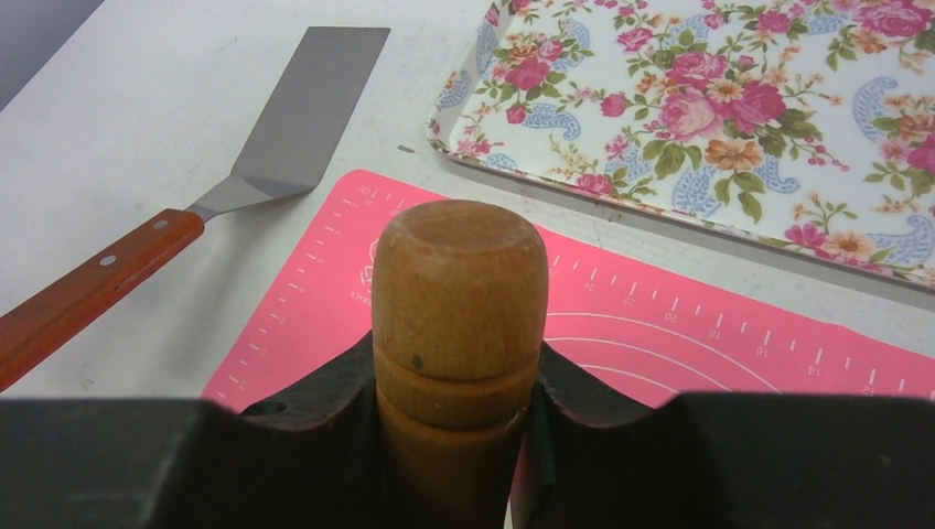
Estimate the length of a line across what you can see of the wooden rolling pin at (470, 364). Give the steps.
Actual size ~ 2.6 cm
Edge pixels: (375, 364), (537, 364)
Apparent size = 537 - 375 = 162 px
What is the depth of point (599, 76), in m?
0.272
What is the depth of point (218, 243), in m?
0.295
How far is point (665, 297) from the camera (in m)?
0.217
